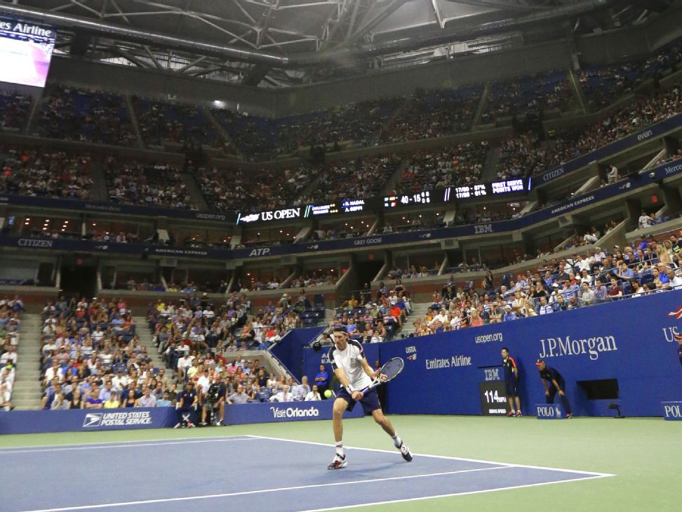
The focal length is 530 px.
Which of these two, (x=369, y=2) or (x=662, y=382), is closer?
(x=662, y=382)

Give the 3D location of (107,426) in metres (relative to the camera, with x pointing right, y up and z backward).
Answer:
(-7.99, -5.83, -17.98)

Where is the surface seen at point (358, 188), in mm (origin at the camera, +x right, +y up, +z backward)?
(1432, 5435, -42544)

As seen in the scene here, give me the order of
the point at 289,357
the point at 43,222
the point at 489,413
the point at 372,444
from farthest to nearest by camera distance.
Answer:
the point at 43,222 → the point at 289,357 → the point at 489,413 → the point at 372,444

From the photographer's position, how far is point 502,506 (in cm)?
423

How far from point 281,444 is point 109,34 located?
41884mm

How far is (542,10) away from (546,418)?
3701 centimetres

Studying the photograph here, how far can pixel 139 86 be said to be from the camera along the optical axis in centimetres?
5199

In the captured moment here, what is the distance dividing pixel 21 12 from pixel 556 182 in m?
40.6

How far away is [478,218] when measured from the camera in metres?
37.7

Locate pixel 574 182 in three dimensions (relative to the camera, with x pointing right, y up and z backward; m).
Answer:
(16.05, 5.01, -36.32)

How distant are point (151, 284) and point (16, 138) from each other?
16723 mm

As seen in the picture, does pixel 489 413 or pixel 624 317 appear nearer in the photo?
pixel 624 317

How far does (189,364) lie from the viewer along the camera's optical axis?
76.9 feet

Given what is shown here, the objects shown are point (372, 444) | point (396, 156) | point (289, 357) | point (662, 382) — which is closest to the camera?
point (372, 444)

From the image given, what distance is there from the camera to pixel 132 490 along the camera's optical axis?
579 cm

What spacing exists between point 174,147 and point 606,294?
3970 cm

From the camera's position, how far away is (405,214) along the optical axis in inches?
1640

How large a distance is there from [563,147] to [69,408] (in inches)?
1401

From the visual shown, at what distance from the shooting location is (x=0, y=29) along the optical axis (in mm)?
40627

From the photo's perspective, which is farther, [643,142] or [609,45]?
[609,45]

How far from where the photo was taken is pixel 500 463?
691 cm

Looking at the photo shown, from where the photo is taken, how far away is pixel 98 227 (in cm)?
4050
